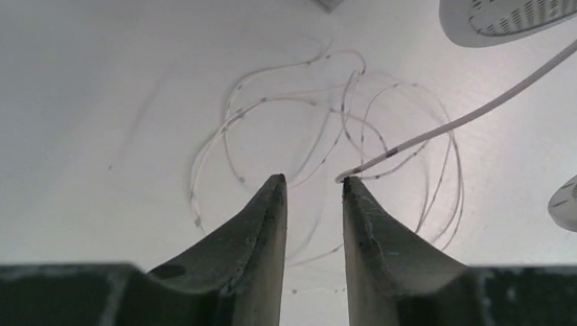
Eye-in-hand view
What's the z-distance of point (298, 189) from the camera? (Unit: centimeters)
29.9 cm.
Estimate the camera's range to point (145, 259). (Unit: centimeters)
The depth is 28.7 cm.
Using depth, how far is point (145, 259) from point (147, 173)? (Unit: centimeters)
I'd say 5.3 cm.
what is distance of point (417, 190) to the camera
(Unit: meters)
It's 0.312 m away.
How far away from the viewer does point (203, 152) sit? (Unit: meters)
Its depth is about 0.287 m.
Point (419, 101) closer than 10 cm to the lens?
No
